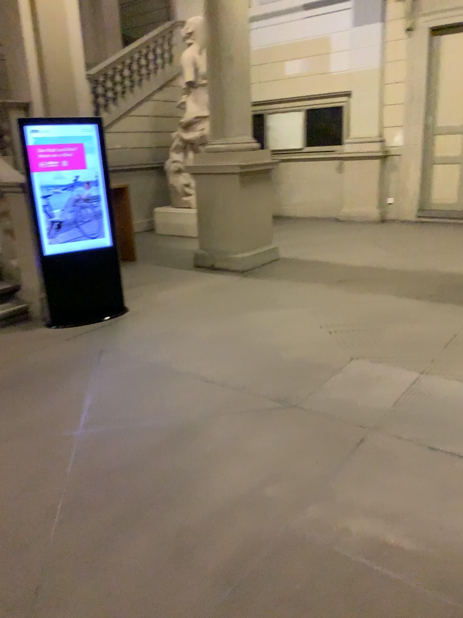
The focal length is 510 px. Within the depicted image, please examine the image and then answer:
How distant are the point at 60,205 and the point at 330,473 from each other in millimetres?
3433

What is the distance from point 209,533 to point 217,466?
468 millimetres

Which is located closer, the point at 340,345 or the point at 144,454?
the point at 144,454

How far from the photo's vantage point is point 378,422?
285 centimetres

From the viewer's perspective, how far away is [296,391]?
327 cm

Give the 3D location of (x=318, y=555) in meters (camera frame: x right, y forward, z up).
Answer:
(0.33, 1.94, -0.96)

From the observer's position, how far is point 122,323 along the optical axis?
4754 mm

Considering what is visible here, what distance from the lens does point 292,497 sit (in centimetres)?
227

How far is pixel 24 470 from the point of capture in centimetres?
256

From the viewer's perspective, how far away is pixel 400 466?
8.04 feet

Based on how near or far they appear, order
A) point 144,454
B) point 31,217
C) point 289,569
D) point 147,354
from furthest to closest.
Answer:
point 31,217 → point 147,354 → point 144,454 → point 289,569

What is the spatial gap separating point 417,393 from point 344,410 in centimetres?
50

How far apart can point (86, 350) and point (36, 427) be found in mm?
1219

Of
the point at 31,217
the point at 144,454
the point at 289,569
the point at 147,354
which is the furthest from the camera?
the point at 31,217

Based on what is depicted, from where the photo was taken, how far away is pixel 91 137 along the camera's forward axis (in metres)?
4.73

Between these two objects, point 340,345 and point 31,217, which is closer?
point 340,345

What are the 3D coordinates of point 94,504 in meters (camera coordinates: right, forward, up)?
(-0.61, 2.29, -0.91)

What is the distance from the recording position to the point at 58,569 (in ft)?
6.36

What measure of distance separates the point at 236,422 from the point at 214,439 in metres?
0.21

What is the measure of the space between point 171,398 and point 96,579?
4.66 feet

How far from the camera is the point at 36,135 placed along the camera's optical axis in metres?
4.42

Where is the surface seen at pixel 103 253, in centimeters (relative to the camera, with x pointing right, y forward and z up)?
(-122, 491, 47)

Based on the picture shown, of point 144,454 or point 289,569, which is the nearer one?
point 289,569
